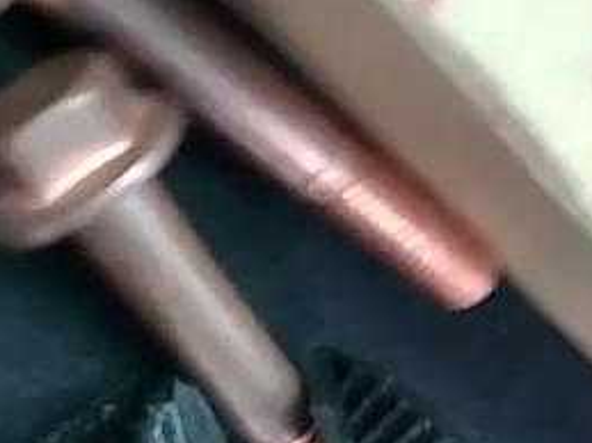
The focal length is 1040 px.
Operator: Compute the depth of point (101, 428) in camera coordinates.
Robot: ~109 mm
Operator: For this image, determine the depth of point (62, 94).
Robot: ~106 mm
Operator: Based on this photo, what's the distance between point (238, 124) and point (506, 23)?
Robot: ~40 mm
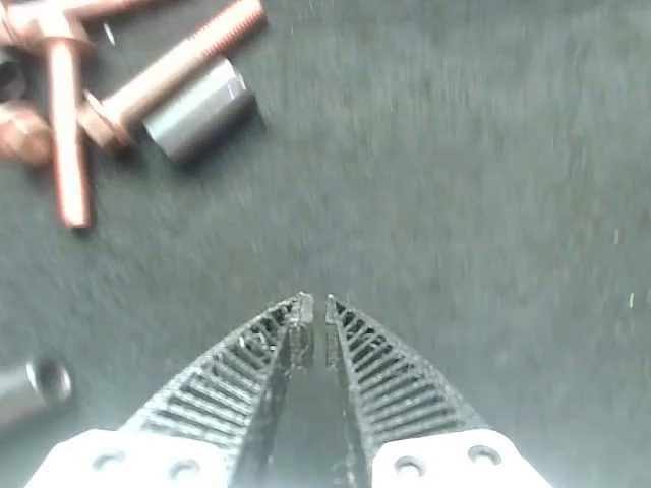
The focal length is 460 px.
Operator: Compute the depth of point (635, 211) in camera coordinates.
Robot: ~150 mm
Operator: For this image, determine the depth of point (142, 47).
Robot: ~184 mm
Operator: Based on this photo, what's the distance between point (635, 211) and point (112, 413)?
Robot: ~184 mm
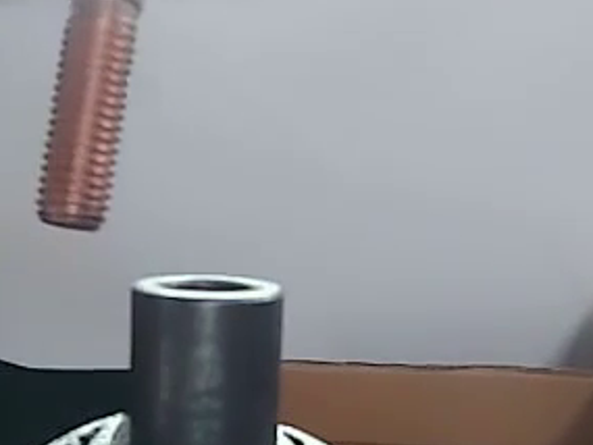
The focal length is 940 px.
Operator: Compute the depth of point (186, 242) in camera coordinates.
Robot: ~511 mm
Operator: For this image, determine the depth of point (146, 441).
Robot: ~116 mm
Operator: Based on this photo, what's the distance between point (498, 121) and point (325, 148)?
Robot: ~83 mm
